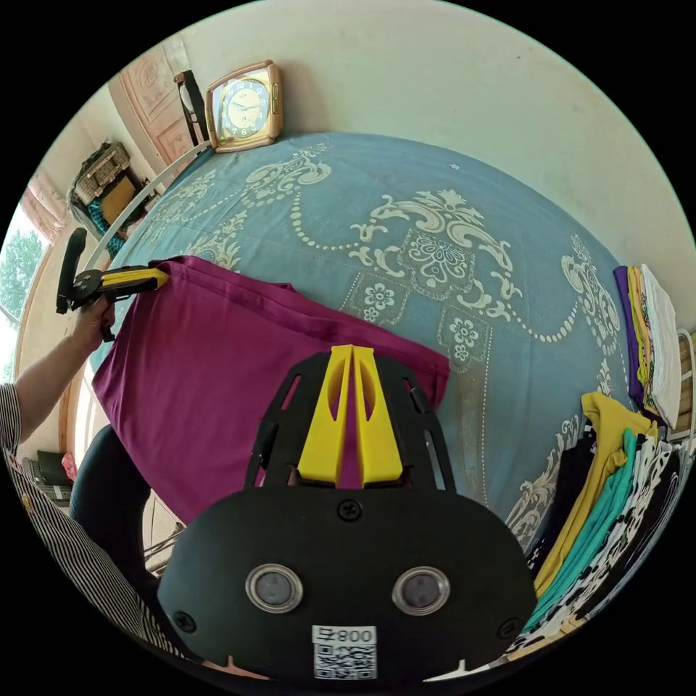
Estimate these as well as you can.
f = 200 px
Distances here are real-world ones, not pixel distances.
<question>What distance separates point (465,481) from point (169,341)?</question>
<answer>463 millimetres</answer>
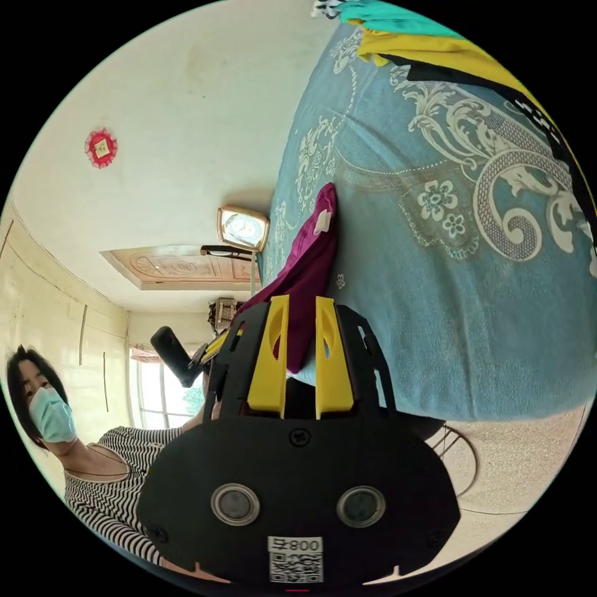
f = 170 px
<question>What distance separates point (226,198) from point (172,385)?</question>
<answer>3748 millimetres</answer>
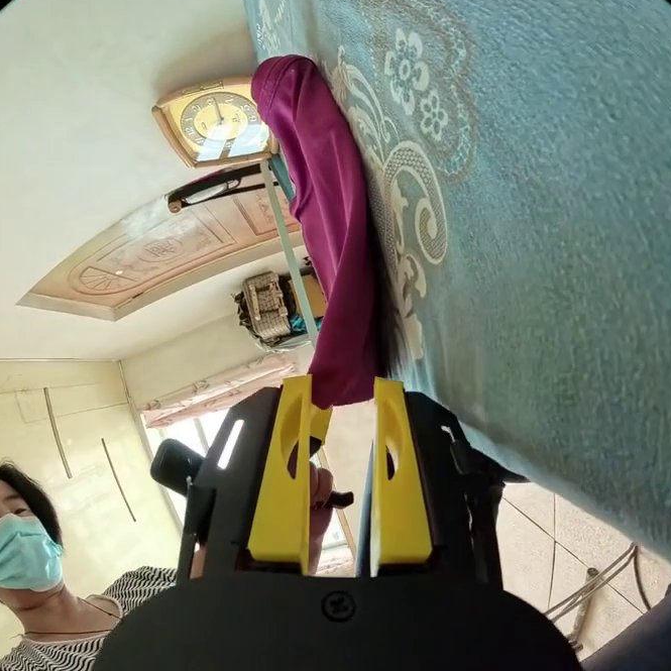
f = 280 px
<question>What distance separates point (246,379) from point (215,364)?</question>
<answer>453 millimetres</answer>
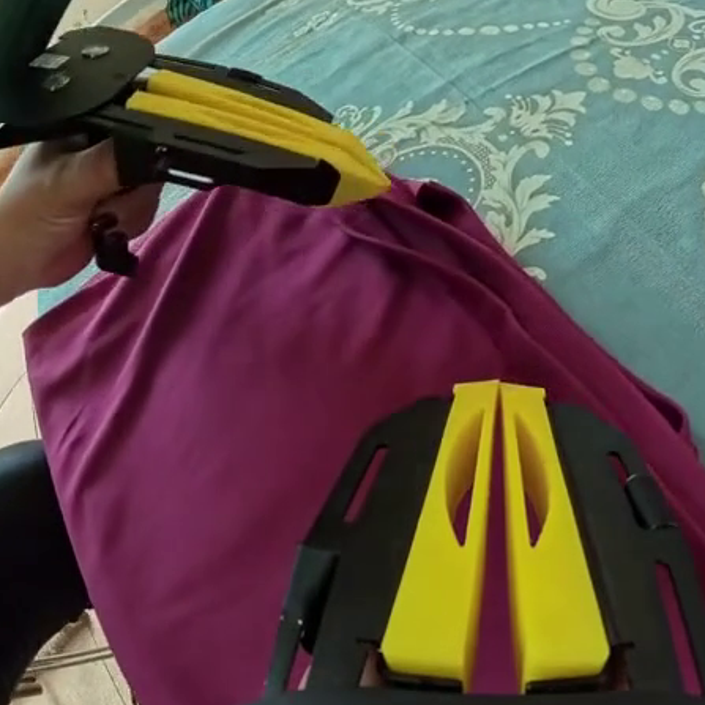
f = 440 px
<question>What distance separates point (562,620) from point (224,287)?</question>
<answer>307 millimetres</answer>
